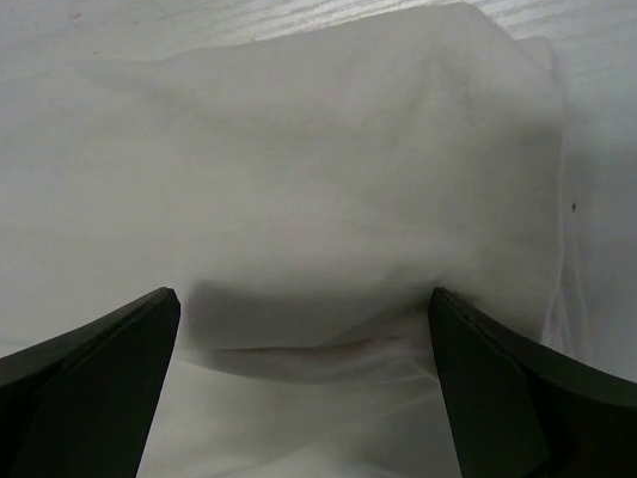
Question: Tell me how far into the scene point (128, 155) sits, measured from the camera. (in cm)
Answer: 17.9

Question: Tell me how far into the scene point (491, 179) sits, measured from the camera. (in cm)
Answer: 14.1

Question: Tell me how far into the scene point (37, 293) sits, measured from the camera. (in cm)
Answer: 21.1

